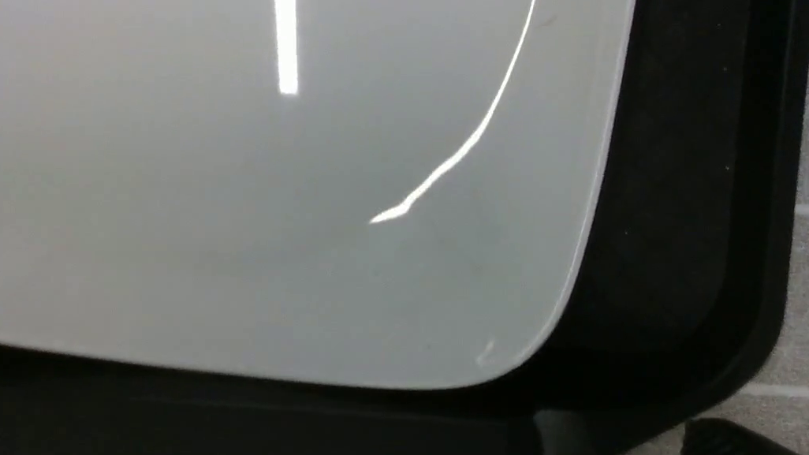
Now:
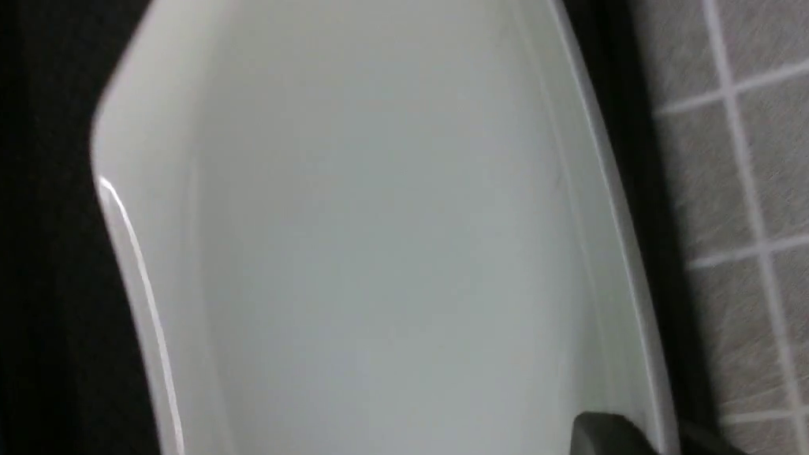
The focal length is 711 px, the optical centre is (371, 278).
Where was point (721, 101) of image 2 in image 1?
out of view
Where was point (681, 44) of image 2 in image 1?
out of view
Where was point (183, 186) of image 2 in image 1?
out of view
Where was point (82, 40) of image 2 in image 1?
out of view
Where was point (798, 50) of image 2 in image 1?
out of view
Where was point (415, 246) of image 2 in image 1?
out of view
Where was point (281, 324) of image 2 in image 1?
out of view
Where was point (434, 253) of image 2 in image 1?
out of view
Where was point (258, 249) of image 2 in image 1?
out of view
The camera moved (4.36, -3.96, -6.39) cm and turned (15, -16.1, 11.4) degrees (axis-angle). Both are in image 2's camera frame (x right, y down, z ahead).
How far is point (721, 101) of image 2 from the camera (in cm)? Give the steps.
Same point in image 1: out of view, so can't triangulate
Depth ≈ 21.2 cm
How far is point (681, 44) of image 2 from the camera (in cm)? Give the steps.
Same point in image 1: out of view, so can't triangulate
Depth ≈ 21.5 cm
